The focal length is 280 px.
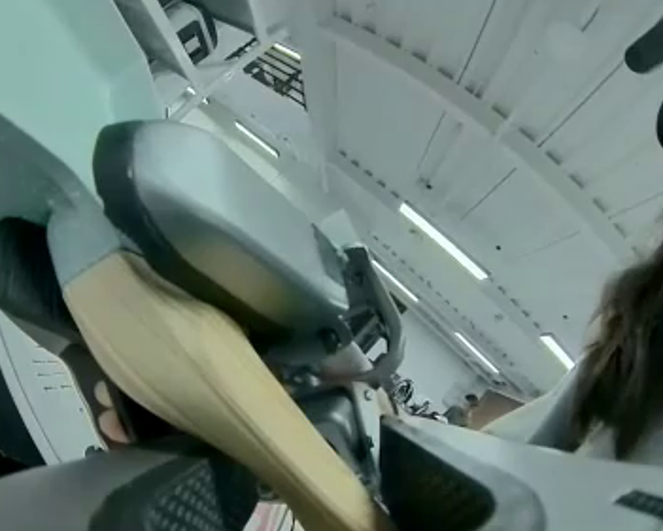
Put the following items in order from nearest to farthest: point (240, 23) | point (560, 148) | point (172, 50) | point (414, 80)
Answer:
point (172, 50) < point (240, 23) < point (560, 148) < point (414, 80)

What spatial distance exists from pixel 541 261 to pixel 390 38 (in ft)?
8.199

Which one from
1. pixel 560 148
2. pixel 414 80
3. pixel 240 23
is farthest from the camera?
pixel 414 80

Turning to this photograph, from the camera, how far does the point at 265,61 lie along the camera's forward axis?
15.259 feet

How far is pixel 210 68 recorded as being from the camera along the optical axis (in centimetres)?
132.2

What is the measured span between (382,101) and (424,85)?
77.5cm

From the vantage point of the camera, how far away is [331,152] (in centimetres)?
417.7

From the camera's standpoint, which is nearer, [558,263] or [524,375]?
[558,263]

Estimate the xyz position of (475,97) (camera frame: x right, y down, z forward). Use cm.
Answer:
(106.4, -125.8, 186.1)

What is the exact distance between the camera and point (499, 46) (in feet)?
4.603

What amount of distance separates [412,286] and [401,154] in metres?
2.380

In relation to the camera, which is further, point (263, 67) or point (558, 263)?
point (263, 67)

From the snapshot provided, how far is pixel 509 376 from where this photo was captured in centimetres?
424.9

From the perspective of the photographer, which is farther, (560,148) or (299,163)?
(299,163)

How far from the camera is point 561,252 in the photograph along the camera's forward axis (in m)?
2.244

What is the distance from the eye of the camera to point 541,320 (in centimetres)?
332.3

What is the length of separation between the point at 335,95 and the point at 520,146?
7.110ft

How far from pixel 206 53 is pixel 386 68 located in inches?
56.11

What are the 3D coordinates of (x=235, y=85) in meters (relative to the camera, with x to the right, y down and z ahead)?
(-1.782, -3.418, 4.799)

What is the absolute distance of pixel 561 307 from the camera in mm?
2775

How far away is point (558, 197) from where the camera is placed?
1.759 m

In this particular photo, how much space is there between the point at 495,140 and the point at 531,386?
451.9 centimetres

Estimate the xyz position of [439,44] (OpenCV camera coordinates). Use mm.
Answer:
(767, -1576, 1710)
